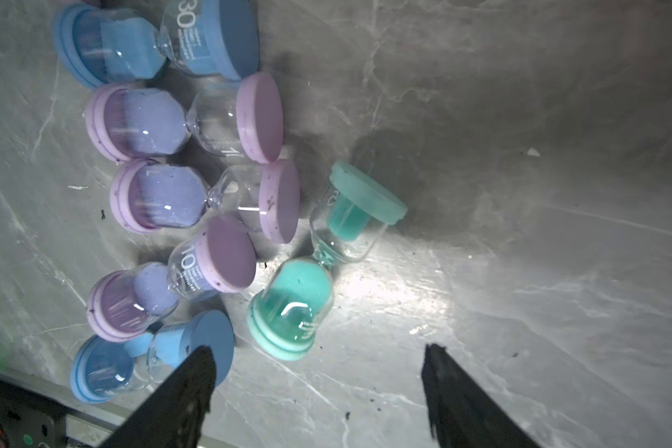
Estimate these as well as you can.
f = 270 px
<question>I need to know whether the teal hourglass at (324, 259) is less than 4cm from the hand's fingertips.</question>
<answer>No</answer>
